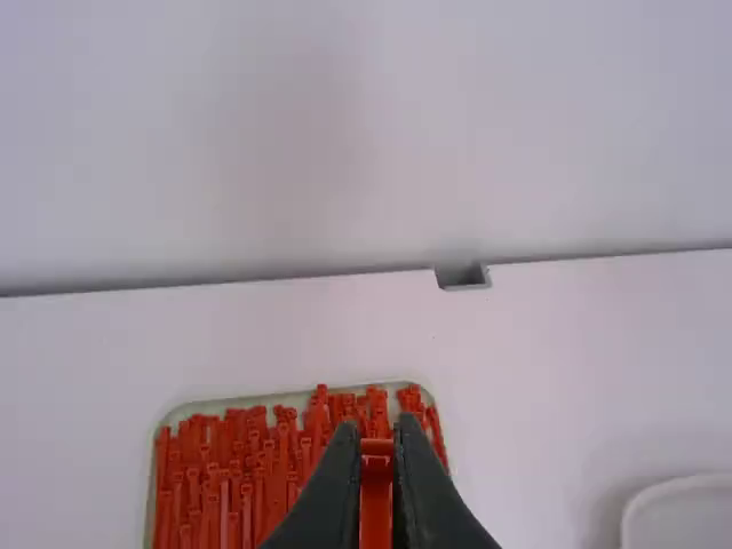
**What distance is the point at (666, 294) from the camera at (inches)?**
It's about 22.1 inches away.

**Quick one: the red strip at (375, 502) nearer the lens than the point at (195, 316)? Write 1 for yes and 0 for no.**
1

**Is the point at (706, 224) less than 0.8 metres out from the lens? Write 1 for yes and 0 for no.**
1

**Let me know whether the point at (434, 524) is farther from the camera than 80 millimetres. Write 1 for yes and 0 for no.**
0

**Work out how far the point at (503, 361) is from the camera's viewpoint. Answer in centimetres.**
Estimated at 48.4 centimetres.

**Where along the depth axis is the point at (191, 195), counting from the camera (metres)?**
Somewhere near 0.404 metres.

